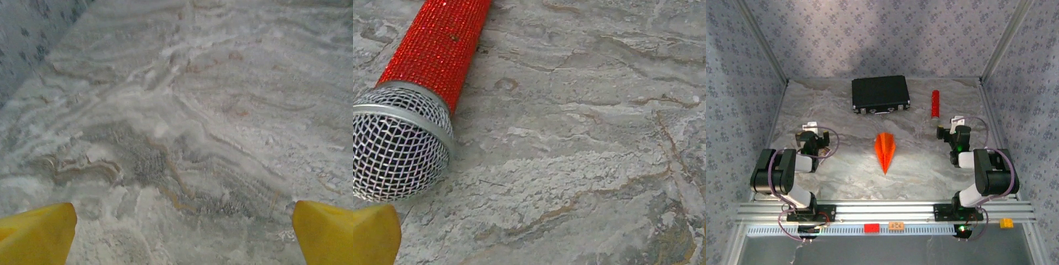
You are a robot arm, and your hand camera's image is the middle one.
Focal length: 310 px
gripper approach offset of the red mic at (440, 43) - 9.5 cm
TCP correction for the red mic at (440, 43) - 5.9 cm left, 2.8 cm up
